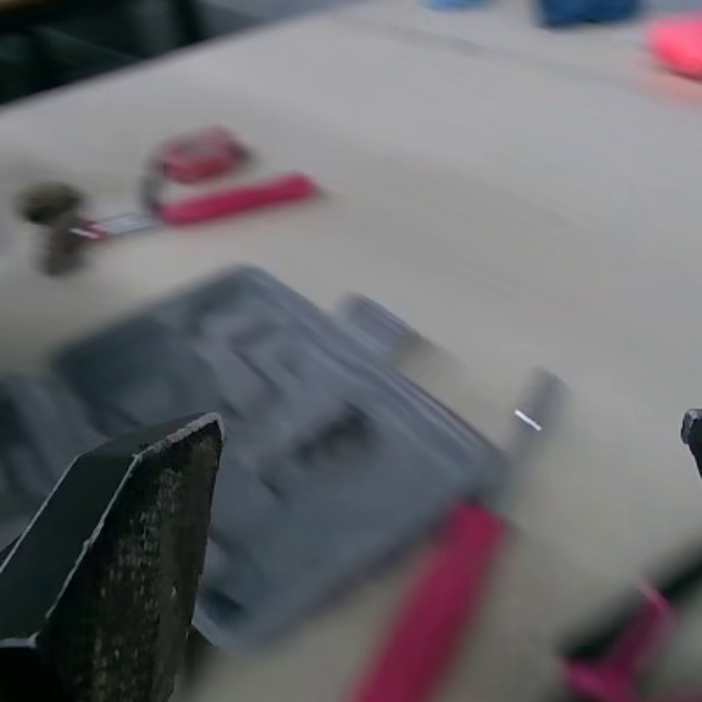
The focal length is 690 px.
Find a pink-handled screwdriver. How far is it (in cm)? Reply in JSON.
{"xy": [393, 692], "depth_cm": 20.1}
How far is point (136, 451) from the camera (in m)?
0.07
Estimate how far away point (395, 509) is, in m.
0.26
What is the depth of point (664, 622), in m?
0.21
